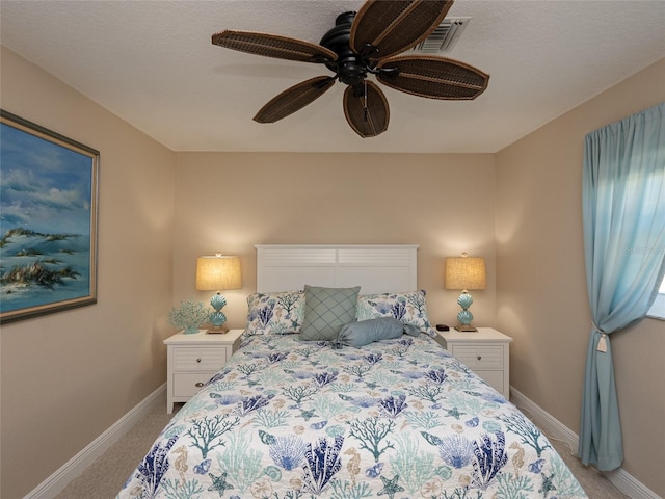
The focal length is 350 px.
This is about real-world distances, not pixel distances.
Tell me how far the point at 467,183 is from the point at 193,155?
290cm

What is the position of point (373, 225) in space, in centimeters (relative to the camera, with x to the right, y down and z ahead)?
(43, -26, 371)

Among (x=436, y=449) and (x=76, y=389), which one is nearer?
(x=436, y=449)

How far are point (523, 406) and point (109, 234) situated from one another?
383cm

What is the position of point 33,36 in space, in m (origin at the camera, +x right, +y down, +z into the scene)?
(-1.49, -1.06, 1.76)

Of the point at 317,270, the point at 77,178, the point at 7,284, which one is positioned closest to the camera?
the point at 7,284

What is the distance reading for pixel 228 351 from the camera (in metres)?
3.12

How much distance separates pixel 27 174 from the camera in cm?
194

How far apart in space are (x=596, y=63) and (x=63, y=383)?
3.71m

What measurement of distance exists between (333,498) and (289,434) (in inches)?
11.0

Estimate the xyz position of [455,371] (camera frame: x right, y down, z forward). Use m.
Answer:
(0.71, 0.71, 2.03)

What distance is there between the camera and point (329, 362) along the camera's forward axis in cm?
224

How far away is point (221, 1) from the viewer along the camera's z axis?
1513mm

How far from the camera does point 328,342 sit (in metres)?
2.71

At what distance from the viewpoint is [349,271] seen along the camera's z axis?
361 cm

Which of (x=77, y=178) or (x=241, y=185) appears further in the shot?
(x=241, y=185)

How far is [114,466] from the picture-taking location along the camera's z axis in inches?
94.0

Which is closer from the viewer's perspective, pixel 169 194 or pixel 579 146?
pixel 579 146

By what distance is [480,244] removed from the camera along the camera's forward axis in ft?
12.2

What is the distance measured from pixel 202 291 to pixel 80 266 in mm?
1400

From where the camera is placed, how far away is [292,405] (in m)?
1.63

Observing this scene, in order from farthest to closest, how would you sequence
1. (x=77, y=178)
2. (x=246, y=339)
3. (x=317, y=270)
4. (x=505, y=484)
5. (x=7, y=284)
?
(x=317, y=270) > (x=246, y=339) > (x=77, y=178) > (x=7, y=284) > (x=505, y=484)

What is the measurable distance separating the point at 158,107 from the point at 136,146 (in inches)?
23.6
